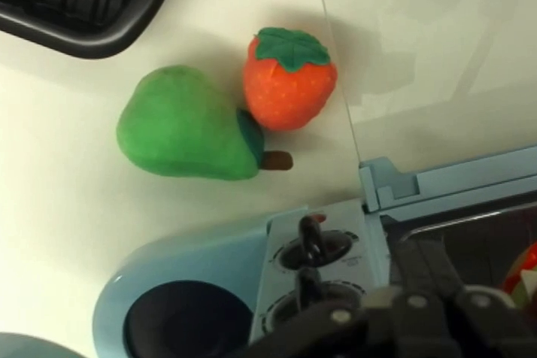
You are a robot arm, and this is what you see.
the plush strawberry, width
(A) 76 millimetres
(B) 50 millimetres
Answer: (B) 50 millimetres
How far is the plush strawberry from me, looking through this camera?
(A) 139 millimetres
(B) 581 millimetres
(C) 285 millimetres
(D) 1187 millimetres
Answer: (C) 285 millimetres
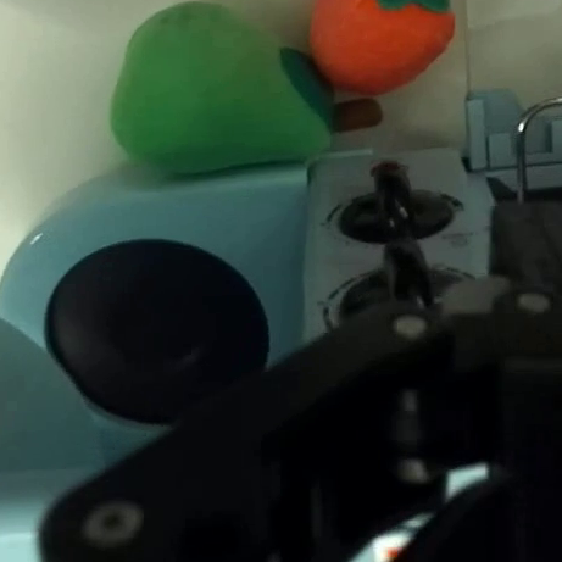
the green toy fruit at <220, 106>, width
(A) 77 millimetres
(B) 39 millimetres
Answer: (A) 77 millimetres
How far is the green toy fruit at <220, 106> from me, looking through this camera?
(A) 594 millimetres
(B) 158 millimetres
(C) 82 millimetres
(D) 307 millimetres
Answer: (D) 307 millimetres
